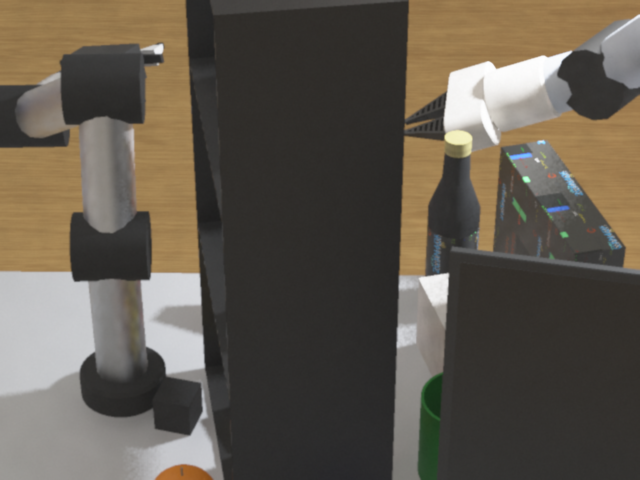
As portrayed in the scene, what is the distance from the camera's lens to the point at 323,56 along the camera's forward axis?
1.299 m

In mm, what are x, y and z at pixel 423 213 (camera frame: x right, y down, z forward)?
(228, -58, 3598)

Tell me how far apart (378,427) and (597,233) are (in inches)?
11.21

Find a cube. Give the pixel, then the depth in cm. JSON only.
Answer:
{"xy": [177, 405], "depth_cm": 173.4}

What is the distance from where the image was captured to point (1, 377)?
6.018 feet

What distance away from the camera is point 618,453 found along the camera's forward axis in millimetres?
1364

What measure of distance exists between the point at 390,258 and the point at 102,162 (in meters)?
0.371

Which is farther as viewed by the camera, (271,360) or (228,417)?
(228,417)

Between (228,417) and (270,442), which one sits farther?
(228,417)

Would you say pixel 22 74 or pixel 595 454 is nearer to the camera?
pixel 595 454

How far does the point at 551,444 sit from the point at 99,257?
0.535 m

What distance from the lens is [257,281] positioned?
141.5 centimetres

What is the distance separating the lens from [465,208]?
184.2cm

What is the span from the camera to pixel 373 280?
1.435 meters

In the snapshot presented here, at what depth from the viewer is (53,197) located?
11.975ft

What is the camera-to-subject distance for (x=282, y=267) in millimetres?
1411

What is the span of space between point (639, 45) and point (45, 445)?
2.489 ft

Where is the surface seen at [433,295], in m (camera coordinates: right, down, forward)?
(0.126, 0.061, 1.804)
